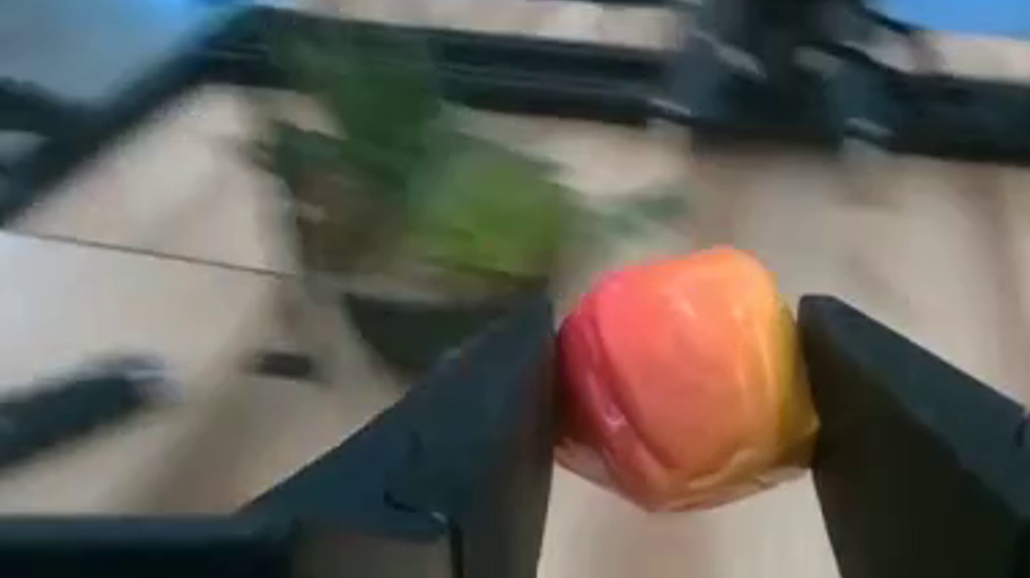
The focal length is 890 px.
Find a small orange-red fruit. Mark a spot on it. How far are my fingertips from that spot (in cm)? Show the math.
Where the fingertips would meet: at (690, 336), depth ≈ 11.0 cm
Small orange-red fruit: at (680, 373), depth ≈ 8.8 cm
Forward = object depth - fingertip depth = 8.8 - 11.0 = -2.2 cm
Right of the fingertips ≈ -0.3 cm
Down from the fingertips ≈ 0.0 cm
Straight-line distance = sqrt(forward^2 + right^2 + down^2) = sqrt((-2.2)^2 + (-0.3)^2 + 0.0^2) = 2.2 cm
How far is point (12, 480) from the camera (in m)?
0.247
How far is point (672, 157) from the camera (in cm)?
49.4
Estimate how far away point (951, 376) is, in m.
0.082
